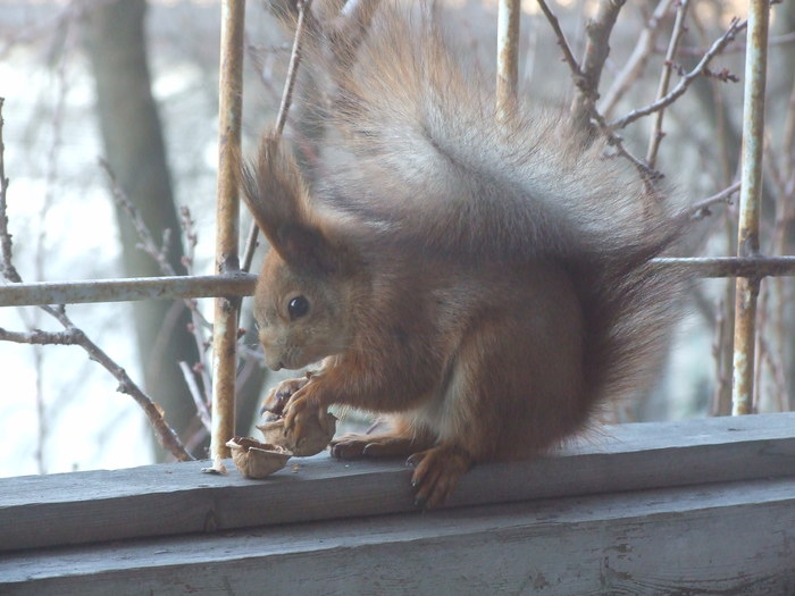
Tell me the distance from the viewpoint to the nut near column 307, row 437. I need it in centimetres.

72 centimetres.

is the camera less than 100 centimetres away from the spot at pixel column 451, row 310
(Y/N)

Y

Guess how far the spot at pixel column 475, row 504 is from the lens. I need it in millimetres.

739 millimetres from the camera.

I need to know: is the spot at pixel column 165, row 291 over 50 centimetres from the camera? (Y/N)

Y

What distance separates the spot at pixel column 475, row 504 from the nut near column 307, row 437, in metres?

Close to 0.08 metres.

